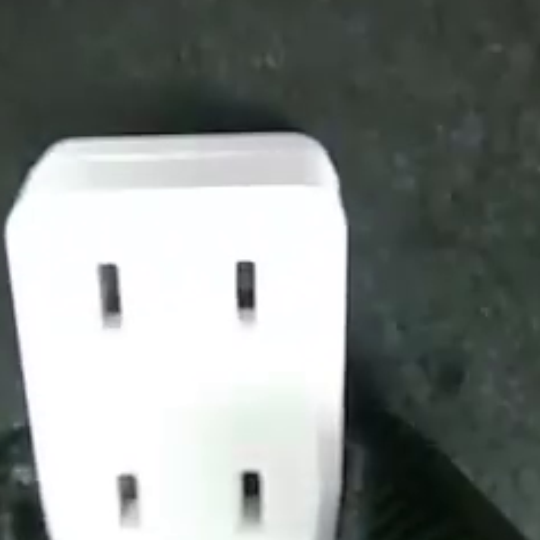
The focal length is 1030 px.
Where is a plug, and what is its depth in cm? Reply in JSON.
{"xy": [174, 258], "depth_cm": 9.6}
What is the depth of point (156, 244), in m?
0.096
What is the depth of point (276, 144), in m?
0.107
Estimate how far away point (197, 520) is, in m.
0.110
